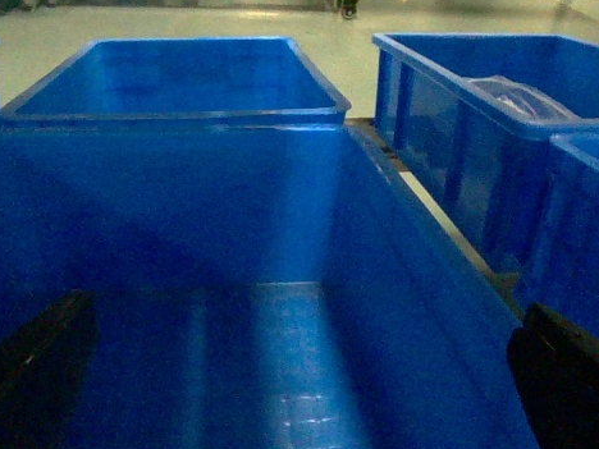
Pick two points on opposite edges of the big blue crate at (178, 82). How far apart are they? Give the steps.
Physical size ≈ 32.7 cm
Endpoints: (37, 84), (326, 80)
Size in pixels = √((326 − 37)² + (84 − 80)²) = 289 px
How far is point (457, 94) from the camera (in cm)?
58.5
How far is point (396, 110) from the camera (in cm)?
82.2
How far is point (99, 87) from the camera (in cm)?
80.9
